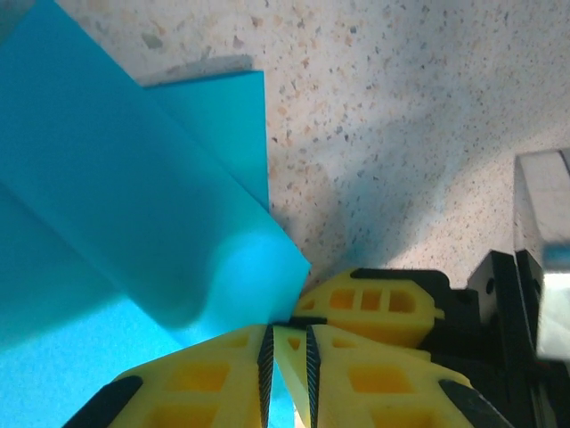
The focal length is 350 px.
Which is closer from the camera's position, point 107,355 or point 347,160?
point 107,355

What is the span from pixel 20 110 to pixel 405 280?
0.131m

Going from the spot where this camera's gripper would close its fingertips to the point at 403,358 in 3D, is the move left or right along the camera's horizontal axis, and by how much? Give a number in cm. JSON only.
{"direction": "right", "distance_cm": 2.3}

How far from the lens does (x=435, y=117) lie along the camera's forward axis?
6.37 inches

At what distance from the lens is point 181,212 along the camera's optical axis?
0.308 feet

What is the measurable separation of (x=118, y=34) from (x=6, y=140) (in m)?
0.029

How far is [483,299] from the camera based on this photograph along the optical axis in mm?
134

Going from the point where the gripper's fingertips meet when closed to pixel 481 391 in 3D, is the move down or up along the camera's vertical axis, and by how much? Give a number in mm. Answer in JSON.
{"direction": "down", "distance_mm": 19}

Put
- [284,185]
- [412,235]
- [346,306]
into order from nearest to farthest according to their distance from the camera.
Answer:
1. [284,185]
2. [346,306]
3. [412,235]

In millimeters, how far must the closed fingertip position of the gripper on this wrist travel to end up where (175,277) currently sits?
37

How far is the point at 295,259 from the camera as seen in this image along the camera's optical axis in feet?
0.421

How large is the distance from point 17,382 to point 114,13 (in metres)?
0.087

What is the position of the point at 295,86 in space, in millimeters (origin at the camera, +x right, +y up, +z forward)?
(3, 38, 103)

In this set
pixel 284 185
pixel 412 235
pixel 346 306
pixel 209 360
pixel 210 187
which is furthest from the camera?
pixel 412 235

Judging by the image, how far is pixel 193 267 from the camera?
10.4 cm

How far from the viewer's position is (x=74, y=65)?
64mm

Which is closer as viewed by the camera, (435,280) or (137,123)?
(137,123)

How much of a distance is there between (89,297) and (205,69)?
6.4 centimetres

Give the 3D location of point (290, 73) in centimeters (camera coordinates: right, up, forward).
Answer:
(0.2, 4.0, 10.0)

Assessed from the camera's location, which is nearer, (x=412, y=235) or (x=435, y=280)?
(x=435, y=280)

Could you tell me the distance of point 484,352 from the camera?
0.122 meters

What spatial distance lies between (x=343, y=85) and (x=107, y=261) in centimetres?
8.9

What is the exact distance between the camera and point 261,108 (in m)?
0.096

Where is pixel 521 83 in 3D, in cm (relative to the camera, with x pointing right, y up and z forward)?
(14.7, 8.1, 21.2)

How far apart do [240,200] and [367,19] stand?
7.0cm

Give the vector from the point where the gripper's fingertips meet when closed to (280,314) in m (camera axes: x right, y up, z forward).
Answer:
(-0.003, -0.005, 0.042)

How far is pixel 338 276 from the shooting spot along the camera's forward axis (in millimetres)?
150
